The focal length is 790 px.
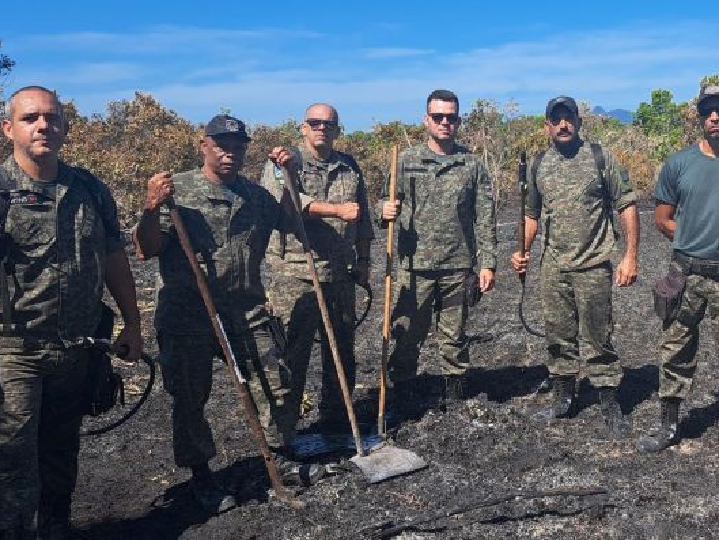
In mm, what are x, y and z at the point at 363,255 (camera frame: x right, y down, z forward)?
(32, -115, 6039)

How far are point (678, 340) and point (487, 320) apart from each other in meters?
4.29

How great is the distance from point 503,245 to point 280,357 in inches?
406

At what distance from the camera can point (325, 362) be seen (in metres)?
5.95

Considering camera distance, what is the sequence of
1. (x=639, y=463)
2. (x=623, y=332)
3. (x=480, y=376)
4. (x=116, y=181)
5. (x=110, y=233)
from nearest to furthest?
(x=110, y=233), (x=639, y=463), (x=480, y=376), (x=623, y=332), (x=116, y=181)

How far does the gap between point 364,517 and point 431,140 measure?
116 inches

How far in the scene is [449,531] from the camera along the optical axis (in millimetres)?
4429

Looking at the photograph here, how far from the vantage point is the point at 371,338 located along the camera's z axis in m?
9.09

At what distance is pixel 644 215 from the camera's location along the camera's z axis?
59.1ft

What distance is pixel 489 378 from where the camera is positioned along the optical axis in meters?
7.37

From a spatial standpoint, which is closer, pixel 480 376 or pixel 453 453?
pixel 453 453

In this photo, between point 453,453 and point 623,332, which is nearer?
point 453,453

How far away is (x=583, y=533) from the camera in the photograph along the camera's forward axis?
14.2ft

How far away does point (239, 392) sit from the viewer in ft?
15.4

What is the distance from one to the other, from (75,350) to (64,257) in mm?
483

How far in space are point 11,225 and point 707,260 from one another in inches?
165

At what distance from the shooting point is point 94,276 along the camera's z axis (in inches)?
162

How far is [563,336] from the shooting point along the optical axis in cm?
613

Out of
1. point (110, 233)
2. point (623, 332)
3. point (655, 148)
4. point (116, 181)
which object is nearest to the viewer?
point (110, 233)

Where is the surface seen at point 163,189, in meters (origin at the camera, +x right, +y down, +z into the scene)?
(-1.06, -0.43, 4.29)

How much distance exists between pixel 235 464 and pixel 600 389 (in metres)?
2.81

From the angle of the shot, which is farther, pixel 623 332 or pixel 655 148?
pixel 655 148

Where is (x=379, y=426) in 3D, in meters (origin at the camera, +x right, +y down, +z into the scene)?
(0.15, 1.15, 5.78)
